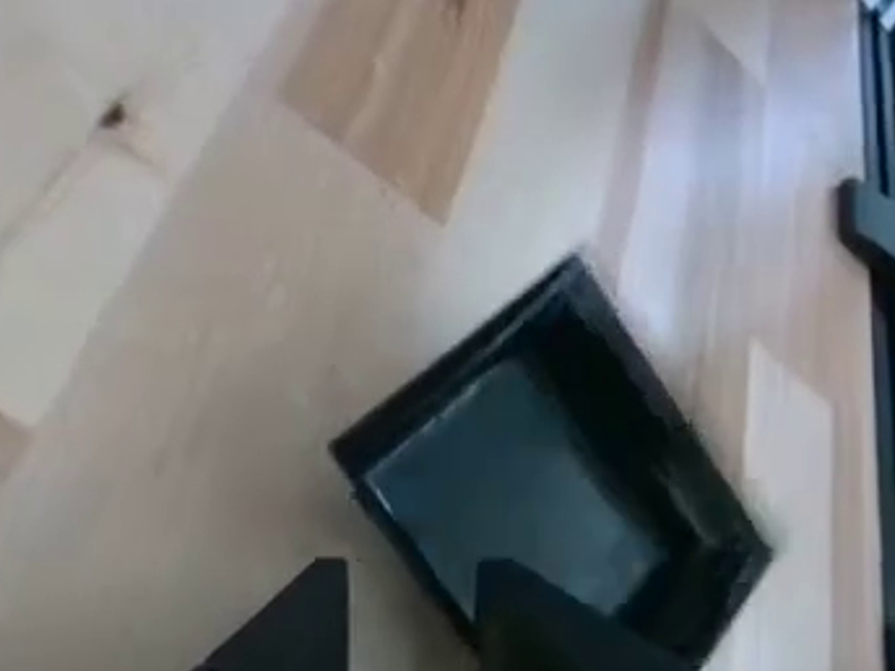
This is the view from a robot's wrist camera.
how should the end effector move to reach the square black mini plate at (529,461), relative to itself Travel 0.8 inches right, 0.4 inches up and 1.1 inches forward.
